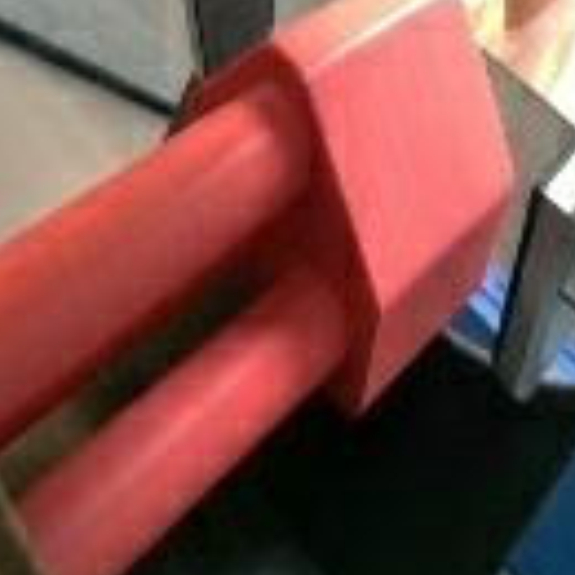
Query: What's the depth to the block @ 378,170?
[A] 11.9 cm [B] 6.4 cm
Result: A
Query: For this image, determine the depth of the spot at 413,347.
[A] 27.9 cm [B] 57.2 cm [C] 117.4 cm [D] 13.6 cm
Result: D
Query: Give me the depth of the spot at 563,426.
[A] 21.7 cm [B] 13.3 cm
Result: B
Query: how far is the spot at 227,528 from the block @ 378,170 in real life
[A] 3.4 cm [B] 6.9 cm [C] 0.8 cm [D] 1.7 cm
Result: B
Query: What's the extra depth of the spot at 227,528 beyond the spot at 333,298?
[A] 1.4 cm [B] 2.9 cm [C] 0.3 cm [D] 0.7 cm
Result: B
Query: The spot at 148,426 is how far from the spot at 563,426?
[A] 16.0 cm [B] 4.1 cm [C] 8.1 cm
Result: C
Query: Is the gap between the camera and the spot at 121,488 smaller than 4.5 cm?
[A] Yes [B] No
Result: B
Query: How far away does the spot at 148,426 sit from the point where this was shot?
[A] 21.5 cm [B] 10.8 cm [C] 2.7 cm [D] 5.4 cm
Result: B
